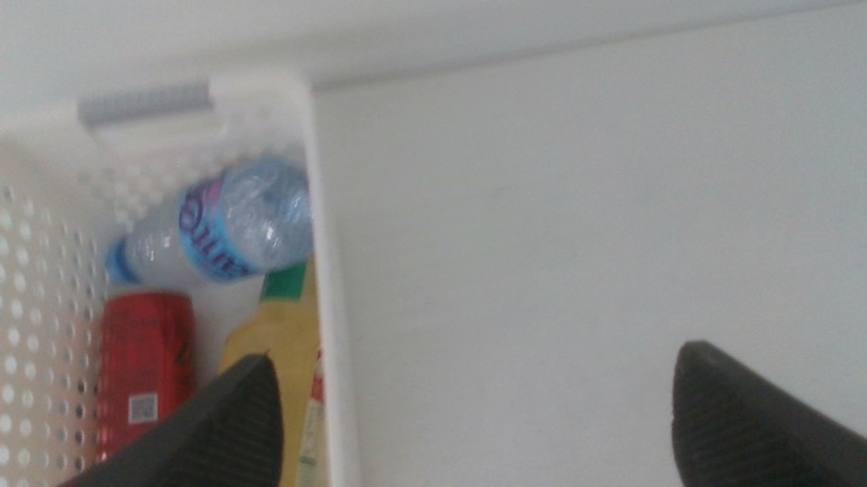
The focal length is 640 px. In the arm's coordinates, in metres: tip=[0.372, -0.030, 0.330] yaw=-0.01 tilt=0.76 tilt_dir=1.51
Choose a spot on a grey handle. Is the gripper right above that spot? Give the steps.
Grey handle: at (145, 106)
Spot straight below the gripper: (449, 471)
Gap right in the picture ≈ -0.167 m
Gap up in the picture ≈ 0.189 m
Picture right, in the arm's axes = (cos(yaw), sin(yaw)) = (cos(-0.01), sin(-0.01)) = (1.000, -0.010)
Picture up, in the arm's axes = (-sin(yaw), cos(yaw)) = (0.010, 1.000)
Move = gap right · picture right + gap up · picture up = -0.167 · (1.000, -0.010) + 0.189 · (0.010, 1.000) = (-0.165, 0.191) m
Goal = tip + move = (0.372, -0.030) + (-0.165, 0.191) = (0.207, 0.161) m
Distance to move = √((-0.165)² + 0.191²) = 0.252 m
Lined up (within 0.02 m)? 0.252 ≥ 0.02, so no
